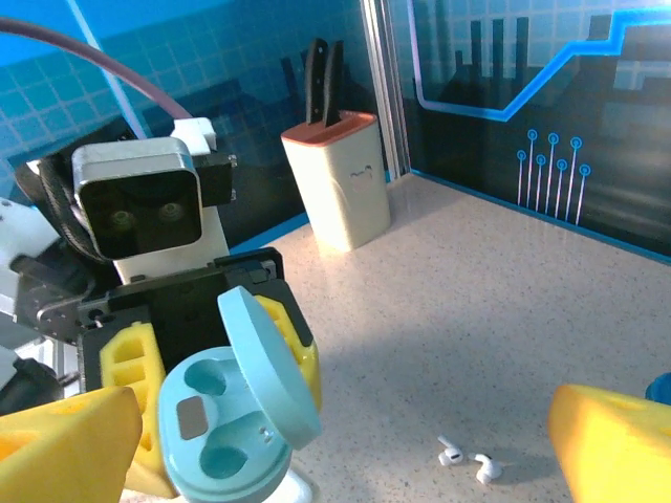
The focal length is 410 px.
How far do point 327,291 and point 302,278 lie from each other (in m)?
0.07

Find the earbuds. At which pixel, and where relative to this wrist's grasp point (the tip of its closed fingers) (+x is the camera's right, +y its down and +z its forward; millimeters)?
(484,468), offset (133, 159, 275)

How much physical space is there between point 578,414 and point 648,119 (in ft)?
1.91

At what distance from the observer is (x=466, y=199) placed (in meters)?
0.78

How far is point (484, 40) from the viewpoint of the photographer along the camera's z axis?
0.66 meters

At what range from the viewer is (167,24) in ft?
2.10

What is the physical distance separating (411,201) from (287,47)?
37.3cm

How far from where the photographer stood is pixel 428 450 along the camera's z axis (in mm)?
407

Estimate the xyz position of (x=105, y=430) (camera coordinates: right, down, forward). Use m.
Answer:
(-0.046, 0.035, 0.082)

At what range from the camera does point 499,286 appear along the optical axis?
22.50 inches

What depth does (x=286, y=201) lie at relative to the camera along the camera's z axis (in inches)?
34.73

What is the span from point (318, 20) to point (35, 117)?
50.4cm

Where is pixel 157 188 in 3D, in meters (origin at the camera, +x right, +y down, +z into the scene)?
(-0.067, -0.025, 0.152)

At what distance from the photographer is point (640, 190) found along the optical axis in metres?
0.56

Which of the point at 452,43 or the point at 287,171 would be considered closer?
the point at 452,43

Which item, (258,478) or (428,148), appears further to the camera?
(428,148)

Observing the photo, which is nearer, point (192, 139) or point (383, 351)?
point (192, 139)

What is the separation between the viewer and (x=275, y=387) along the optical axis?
108 millimetres
